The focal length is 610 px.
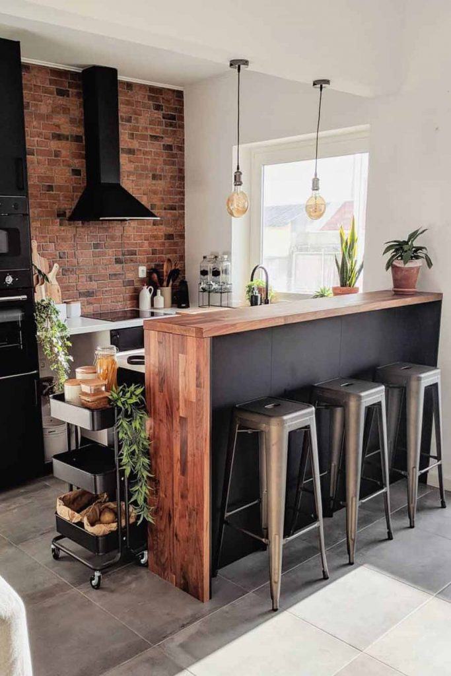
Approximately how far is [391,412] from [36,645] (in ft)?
7.22

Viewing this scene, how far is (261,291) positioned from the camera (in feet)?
16.1

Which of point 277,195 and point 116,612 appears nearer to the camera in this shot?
point 116,612

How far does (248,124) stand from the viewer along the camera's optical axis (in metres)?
4.82

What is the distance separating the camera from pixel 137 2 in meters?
2.39

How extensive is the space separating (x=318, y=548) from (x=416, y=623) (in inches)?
26.3

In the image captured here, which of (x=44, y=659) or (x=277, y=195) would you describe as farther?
(x=277, y=195)

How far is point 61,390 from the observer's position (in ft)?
13.4

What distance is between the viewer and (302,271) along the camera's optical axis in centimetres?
494

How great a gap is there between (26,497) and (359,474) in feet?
6.58

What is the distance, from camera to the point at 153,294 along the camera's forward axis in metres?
5.42

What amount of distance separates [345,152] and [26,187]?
2.24 meters

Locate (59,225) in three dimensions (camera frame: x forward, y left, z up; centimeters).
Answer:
(470, 129, 87)

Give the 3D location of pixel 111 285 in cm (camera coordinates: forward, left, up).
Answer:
(510, 96, 44)

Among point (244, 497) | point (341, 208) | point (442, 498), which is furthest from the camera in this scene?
point (341, 208)

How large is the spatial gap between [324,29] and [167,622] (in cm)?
287

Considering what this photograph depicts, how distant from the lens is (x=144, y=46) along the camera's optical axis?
4.08 metres

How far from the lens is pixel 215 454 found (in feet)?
8.80

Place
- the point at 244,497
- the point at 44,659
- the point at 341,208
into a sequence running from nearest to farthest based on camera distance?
the point at 44,659
the point at 244,497
the point at 341,208

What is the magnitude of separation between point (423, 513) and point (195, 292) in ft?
9.66

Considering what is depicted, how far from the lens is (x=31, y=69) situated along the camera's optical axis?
441 centimetres

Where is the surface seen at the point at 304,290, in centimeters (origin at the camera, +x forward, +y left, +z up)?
(495, -65, 39)

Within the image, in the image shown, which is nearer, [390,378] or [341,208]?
[390,378]
